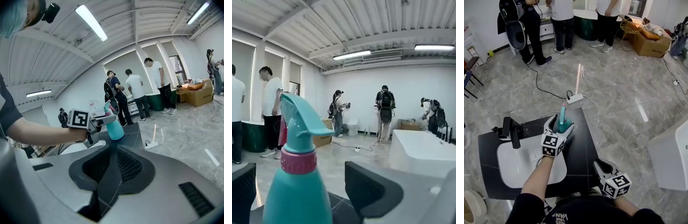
Input: What is the depth value of the surface at column 385, row 107?
Output: 3.12 m
Input: What's the range from the camera to the surface at column 354, row 75?
Output: 4.54 m
Input: Is the surface at column 323, row 40 at a shallower depth than the surface at column 238, row 63? Reply YES or NO.
Output: NO
Input: Measure how far the surface at column 323, row 40 and the surface at column 354, row 75 are from each other.
Output: 1.99 m
Input: From this vantage point, how far off is the surface at column 246, row 78?
Output: 1.83 m
Input: From the camera, how far is the surface at column 328, row 94?
Output: 4.91 m
Input: Distance from the surface at column 238, row 63 to the surface at column 385, row 107?
Output: 3.95 m
Input: Depth reading at the surface at column 264, row 74?
Output: 1.58 m
